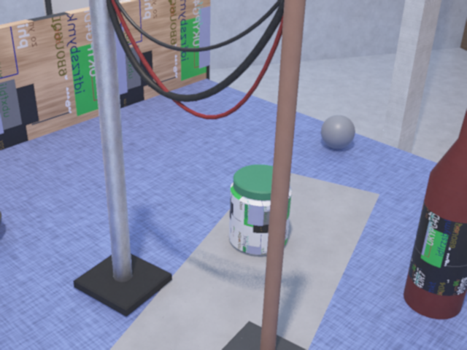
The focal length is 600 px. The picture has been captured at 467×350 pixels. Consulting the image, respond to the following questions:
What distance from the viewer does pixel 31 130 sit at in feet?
3.84

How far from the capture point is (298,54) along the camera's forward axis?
0.51 meters

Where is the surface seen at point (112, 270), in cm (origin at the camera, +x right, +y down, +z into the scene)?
(-16.4, 12.9, 81.2)

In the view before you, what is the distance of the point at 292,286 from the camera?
816 millimetres

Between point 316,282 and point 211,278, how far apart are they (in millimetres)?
144

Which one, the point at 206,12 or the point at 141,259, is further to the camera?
the point at 206,12

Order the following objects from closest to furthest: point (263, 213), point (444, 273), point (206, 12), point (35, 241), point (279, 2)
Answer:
point (279, 2) < point (444, 273) < point (263, 213) < point (35, 241) < point (206, 12)

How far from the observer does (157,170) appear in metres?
1.08

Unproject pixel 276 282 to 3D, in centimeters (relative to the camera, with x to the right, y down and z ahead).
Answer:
(4.6, 11.4, 63.1)

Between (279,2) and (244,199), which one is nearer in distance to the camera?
(279,2)

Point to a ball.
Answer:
(338, 131)

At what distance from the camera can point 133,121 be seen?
126.4 centimetres

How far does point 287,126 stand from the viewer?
1.773 ft

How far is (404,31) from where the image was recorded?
2.60m

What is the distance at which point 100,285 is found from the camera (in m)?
0.78

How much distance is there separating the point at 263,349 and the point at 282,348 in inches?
1.10

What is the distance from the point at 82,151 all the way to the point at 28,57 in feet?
0.65

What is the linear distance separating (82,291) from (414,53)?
218.0 cm
